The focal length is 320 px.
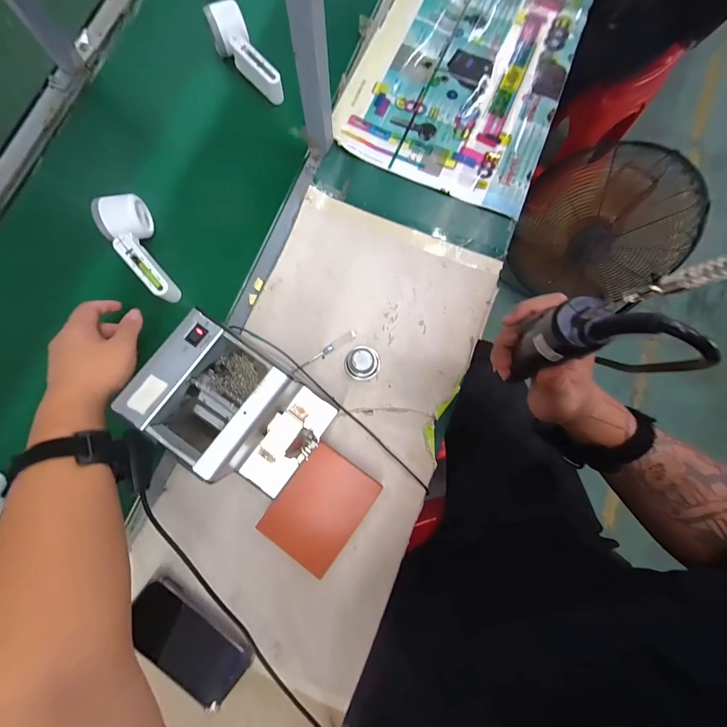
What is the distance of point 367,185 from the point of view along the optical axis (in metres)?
0.522

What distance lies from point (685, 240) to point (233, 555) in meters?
1.443

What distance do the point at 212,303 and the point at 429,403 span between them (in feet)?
1.237

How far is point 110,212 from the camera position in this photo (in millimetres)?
440

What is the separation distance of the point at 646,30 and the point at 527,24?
0.442 metres

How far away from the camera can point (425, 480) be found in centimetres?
43.6

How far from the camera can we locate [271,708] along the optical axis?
1.385 feet

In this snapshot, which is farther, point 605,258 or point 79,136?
point 605,258

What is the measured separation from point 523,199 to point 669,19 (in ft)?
2.309

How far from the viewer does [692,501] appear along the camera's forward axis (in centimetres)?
29.6

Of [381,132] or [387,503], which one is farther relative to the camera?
[381,132]

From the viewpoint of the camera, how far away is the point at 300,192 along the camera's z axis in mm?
510

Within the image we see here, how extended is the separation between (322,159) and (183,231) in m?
0.263

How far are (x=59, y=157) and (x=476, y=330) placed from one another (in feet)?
2.380

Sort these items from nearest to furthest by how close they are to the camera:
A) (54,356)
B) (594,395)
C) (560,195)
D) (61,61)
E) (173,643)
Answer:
1. (594,395)
2. (54,356)
3. (173,643)
4. (61,61)
5. (560,195)

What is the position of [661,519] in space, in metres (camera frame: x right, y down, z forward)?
(0.300, 0.157, 0.320)

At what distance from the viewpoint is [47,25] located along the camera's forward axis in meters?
0.490

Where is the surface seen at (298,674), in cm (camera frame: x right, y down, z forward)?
(-8.3, 39.3, 40.2)

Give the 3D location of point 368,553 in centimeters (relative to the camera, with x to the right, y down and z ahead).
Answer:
(0.7, 25.7, 42.9)

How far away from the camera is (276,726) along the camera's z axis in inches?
16.36

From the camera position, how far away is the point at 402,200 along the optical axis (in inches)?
20.60

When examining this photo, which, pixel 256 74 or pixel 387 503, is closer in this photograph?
pixel 387 503

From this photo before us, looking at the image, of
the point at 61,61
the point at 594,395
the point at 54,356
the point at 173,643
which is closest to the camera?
the point at 594,395
